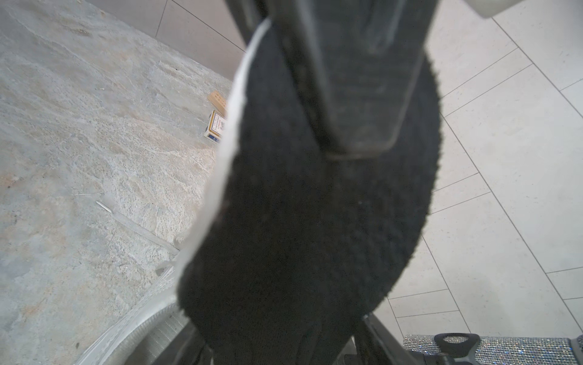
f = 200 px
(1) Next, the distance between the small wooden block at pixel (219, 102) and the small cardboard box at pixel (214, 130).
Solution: 9.1 centimetres
